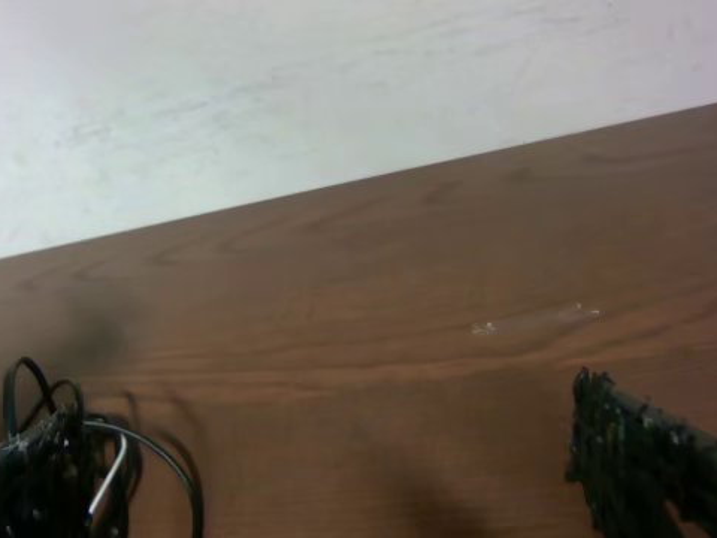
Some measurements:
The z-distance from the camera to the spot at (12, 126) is 59.0 cm.
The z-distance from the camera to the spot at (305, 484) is 27.5 cm.
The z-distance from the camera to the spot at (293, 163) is 60.6 cm.
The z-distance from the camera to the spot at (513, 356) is 32.2 cm.
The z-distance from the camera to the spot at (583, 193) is 46.8 cm.
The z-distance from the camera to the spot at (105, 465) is 31.6 cm.
